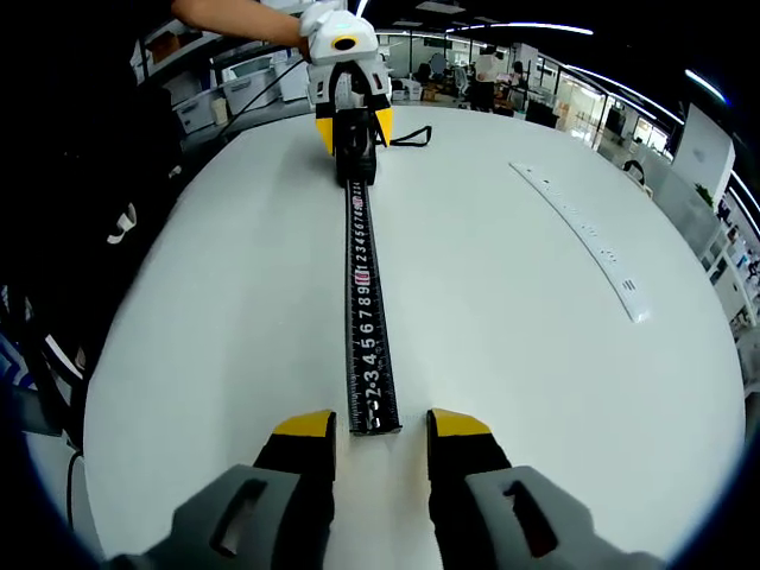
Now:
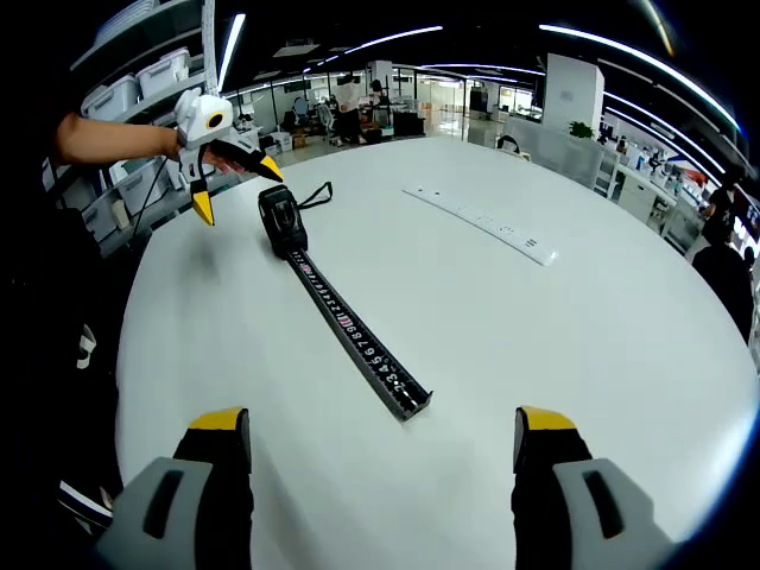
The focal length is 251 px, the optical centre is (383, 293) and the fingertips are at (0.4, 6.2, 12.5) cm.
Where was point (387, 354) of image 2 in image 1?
[384, 342]
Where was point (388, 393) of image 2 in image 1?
[354, 395]
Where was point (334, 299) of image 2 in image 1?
[366, 247]
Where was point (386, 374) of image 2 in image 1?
[368, 368]
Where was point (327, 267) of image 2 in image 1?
[383, 210]
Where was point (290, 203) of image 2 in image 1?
[366, 128]
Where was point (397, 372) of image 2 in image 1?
[381, 371]
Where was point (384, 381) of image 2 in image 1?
[358, 376]
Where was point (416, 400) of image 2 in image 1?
[382, 421]
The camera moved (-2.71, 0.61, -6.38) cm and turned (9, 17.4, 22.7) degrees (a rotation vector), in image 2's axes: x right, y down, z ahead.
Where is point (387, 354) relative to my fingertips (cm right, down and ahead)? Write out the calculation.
In image 1: (384, 342)
Lens distortion: small
Without the rotation = (384, 342) rotated by (-9, -17.4, -22.7) degrees = (335, 397)
Parallax in x = 335 − 387 = -52 px
Pixels from centre = 335 − 383 = -48 px
Depth = (focal length × move right − pixels from centre × move ahead) / parallax = (251 × (-2.71) − (-48) × (-6.38)) / (-52) = (-680.21 − 306.24) / (-52) = -986.45 / (-52) = 19.0 cm
Right of the camera = (x − centre x) × depth / focal length = (387 − 383) × 19.0 / 251 = 0.3 cm
Down from the camera = (y − centre y) × depth / focal length = (354 − 293) × 19.0 / 251 = 4.6 cm
From the fingertips = (right, down, depth) − fingertips = (0.3, 4.6, 19.0) − (0.4, 6.2, 12.5) = (-0.1, -1.6, 6.5) cm
Between the fingers? no
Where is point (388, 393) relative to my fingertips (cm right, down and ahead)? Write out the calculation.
In image 1: (354, 395)
Lens distortion: small
Without the rotation = (354, 395) rotated by (-9, -17.4, -22.7) degrees = (326, 472)
Parallax in y = 472 − 393 = 79 px
Pixels from centre = 472 − 293 = 179 px
Depth = (focal length × move down − pixels from centre × move ahead) / parallax = (251 × 0.61 − 179 × (-6.38)) / 79 = (153.11 − (-1142.02)) / 79 = 1295.13 / 79 = 16.4 cm
Right of the camera ≈ 0.4 cm
Down from the camera ≈ 6.9 cm
From the fingertips = (right, down, depth) − fingertips = (0.4, 6.9, 16.4) − (0.4, 6.2, 12.5) = (0.0, 0.7, 3.9) cm
Between the fingers? no
